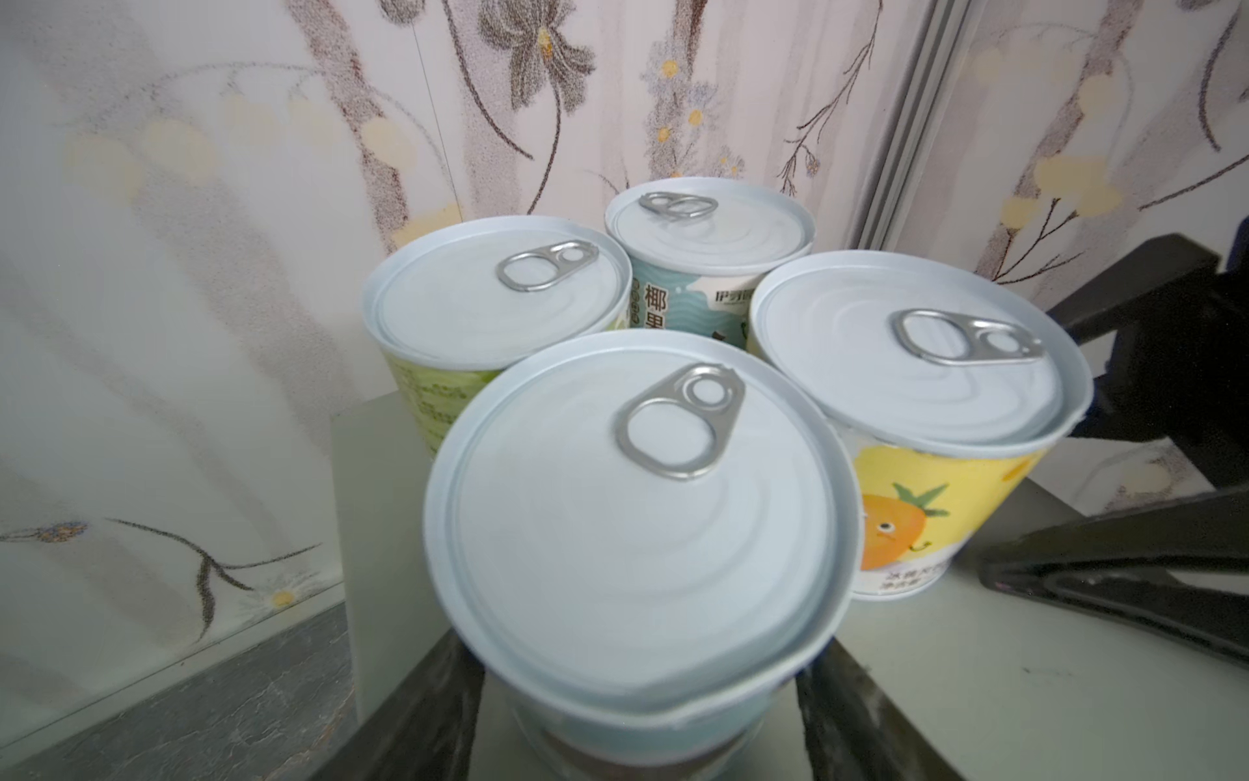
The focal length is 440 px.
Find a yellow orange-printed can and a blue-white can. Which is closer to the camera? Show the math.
Yellow orange-printed can: pixel (947, 381), depth ≈ 9.9 cm
Blue-white can: pixel (704, 232), depth ≈ 15.3 cm
Compare the depths: 9.9 < 15.3
Closer to the camera: yellow orange-printed can
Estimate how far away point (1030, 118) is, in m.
0.508
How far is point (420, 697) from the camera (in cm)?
6.9
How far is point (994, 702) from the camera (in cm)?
10.7
